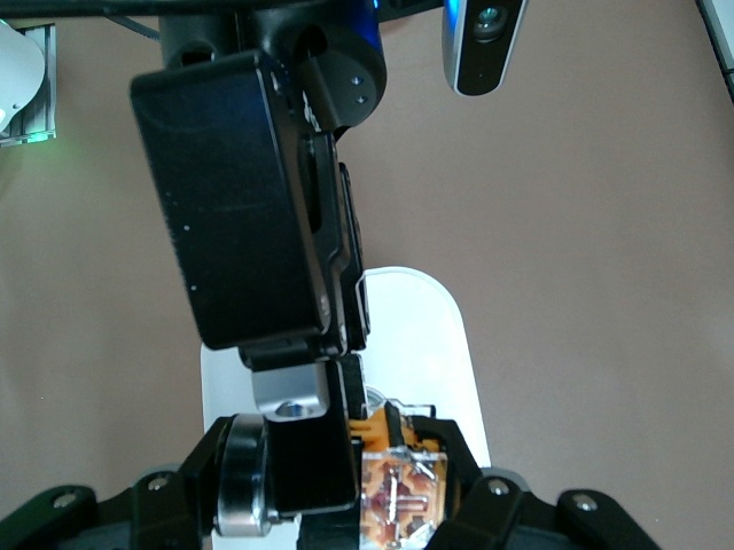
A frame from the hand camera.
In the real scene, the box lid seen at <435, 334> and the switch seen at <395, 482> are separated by 28.0 cm, point to point.
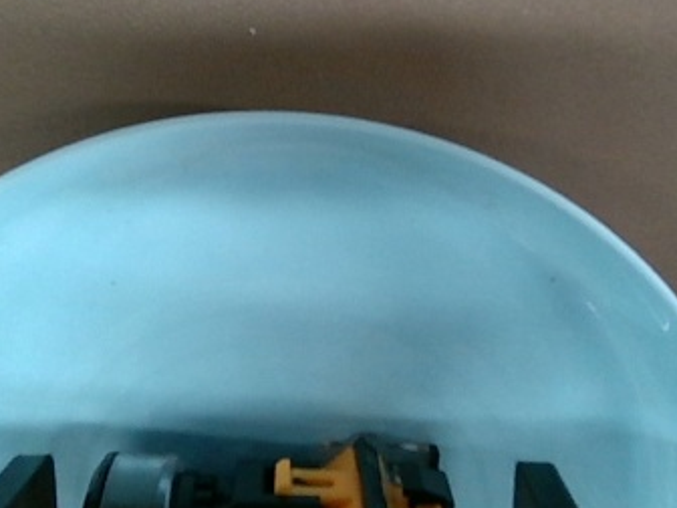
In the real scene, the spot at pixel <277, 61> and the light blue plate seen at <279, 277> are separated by 4.1 cm, point to point.
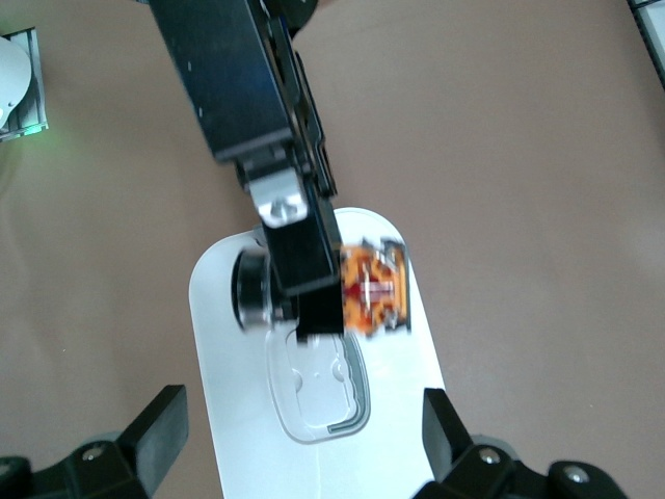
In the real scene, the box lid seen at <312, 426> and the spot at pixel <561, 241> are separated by 41.4 cm, point to point.
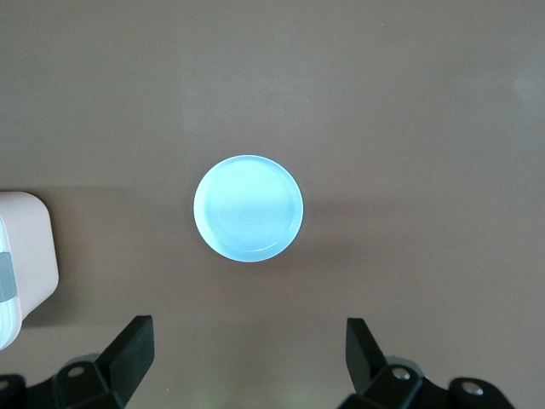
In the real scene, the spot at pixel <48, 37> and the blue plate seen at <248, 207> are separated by 41.9 cm, point to point.
